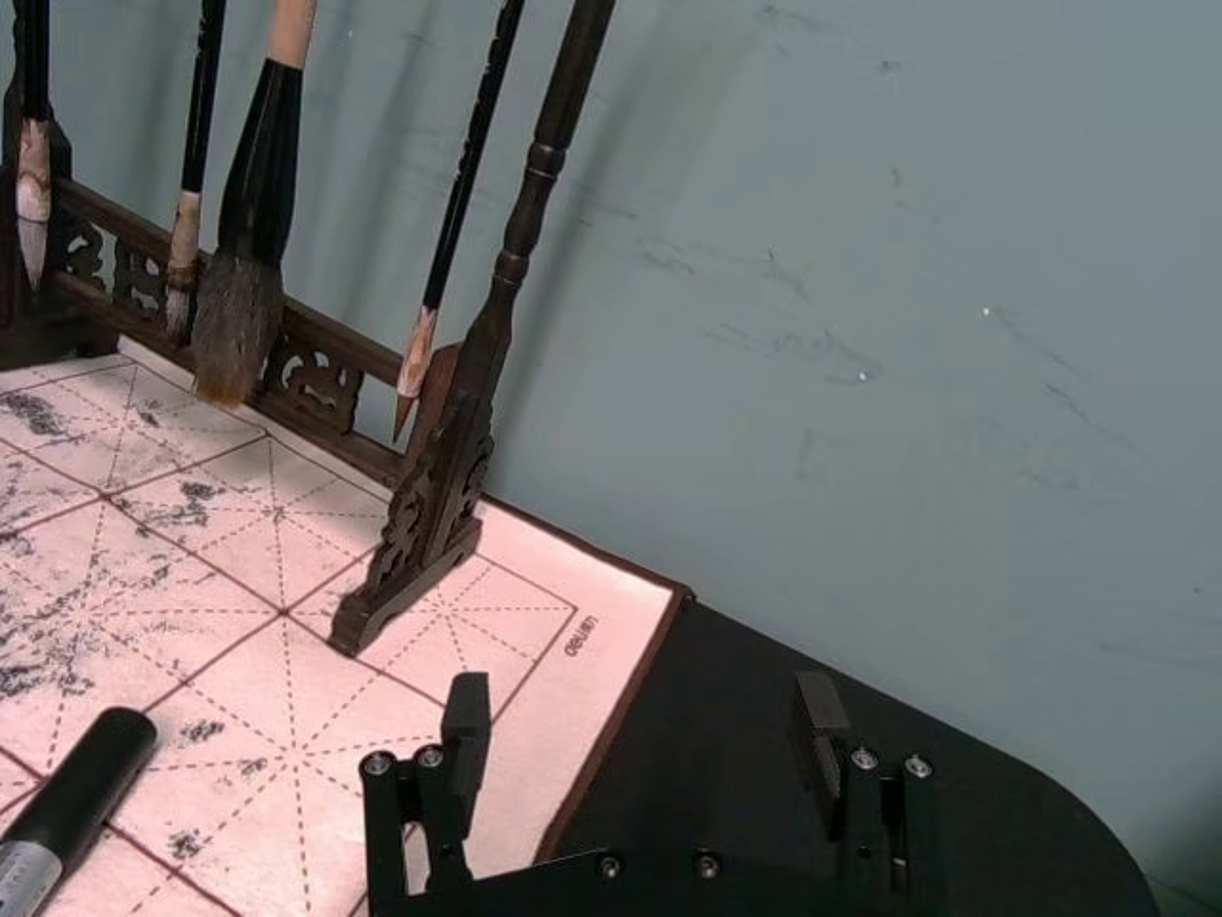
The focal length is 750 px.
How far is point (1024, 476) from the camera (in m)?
0.377
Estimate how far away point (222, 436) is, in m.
0.405
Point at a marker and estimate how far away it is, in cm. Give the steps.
Location: (44, 845)
Edges: (38, 789), (98, 836)
Apparent size = √((98 - 38)² + (836 - 789)²) = 76 px
Real size ≈ 2.1 cm
Distance from the camera = focal length × real size / apparent size = 750 × 2.1 / 76 = 20.7 cm
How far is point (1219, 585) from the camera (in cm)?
36.9
